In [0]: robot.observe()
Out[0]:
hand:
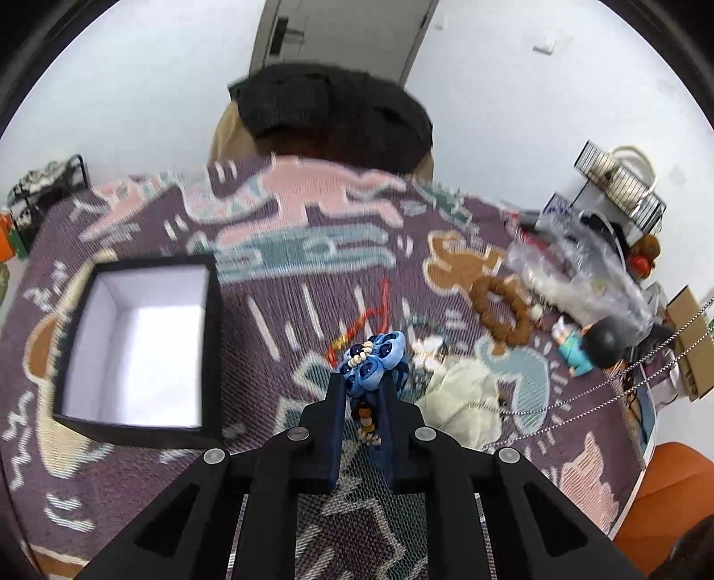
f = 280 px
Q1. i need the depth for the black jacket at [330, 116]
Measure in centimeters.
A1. 47.1 cm

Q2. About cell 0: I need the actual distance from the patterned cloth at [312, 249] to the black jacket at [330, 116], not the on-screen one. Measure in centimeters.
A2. 39.9 cm

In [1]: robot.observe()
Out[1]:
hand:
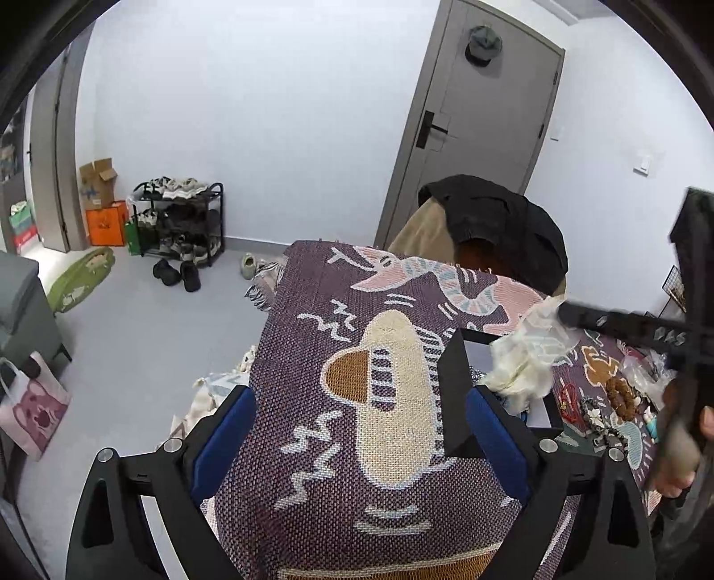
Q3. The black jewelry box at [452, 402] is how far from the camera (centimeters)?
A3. 23.6 cm

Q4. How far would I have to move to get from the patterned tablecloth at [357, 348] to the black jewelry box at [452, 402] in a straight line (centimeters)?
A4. 11.5 cm

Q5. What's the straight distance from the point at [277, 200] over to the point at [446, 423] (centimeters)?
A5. 164.8 cm

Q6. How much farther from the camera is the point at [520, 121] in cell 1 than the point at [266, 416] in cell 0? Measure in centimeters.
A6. 101.8 cm

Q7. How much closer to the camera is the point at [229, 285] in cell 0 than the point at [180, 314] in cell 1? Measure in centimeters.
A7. 100.0 cm

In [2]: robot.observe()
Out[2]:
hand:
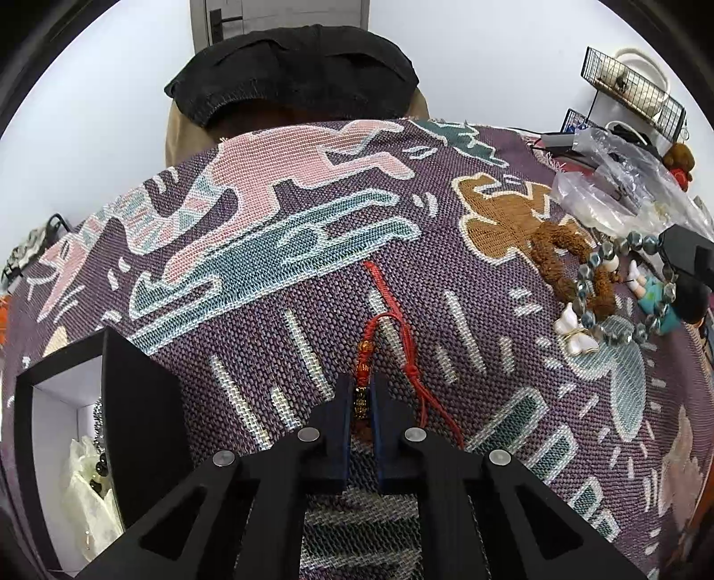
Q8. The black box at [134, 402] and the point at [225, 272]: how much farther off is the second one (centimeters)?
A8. 8.8 cm

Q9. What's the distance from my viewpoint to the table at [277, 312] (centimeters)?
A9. 14.9 cm

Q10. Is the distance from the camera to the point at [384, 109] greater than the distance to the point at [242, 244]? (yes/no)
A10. yes

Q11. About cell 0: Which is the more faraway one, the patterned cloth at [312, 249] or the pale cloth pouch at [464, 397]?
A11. the patterned cloth

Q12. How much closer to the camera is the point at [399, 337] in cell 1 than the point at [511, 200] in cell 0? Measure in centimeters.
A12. 52.1 cm

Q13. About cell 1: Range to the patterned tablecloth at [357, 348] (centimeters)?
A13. 29.5 cm

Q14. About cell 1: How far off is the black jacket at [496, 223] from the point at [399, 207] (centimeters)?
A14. 107.7 cm

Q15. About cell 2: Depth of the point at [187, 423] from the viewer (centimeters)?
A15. 11.2 cm

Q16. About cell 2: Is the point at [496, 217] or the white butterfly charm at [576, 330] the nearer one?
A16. the white butterfly charm at [576, 330]

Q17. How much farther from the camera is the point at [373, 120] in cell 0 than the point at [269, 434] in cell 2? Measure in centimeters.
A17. 37.9 cm

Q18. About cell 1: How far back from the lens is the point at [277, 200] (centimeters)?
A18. 155.7 cm

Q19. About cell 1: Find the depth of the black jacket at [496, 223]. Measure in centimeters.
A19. 61.2 cm

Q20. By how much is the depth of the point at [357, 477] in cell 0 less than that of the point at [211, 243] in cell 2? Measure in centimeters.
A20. 2.4 cm

